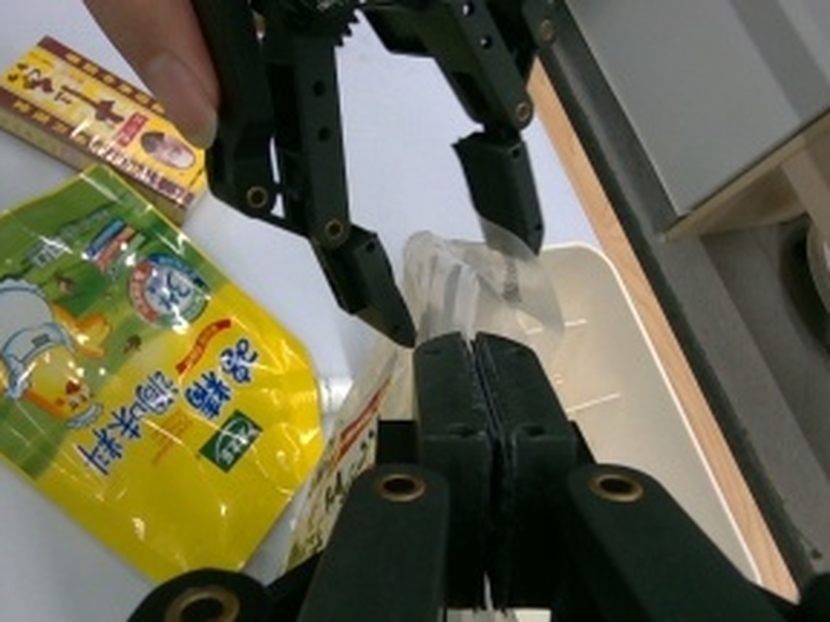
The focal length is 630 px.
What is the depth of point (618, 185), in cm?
159.2
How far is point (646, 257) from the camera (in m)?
1.530
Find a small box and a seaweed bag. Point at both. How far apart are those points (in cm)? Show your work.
Small box: at (61, 102), depth ≈ 35.1 cm
Seaweed bag: at (76, 338), depth ≈ 30.7 cm
Gap in the image plane ≈ 13.8 cm
Depth gap = 35.1 − 30.7 = 4.4 cm
Total distance = √(gap in the image plane² + depth gap²) = √(13.8² + 4.4²) = 14.5 cm
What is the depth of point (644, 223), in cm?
158.2
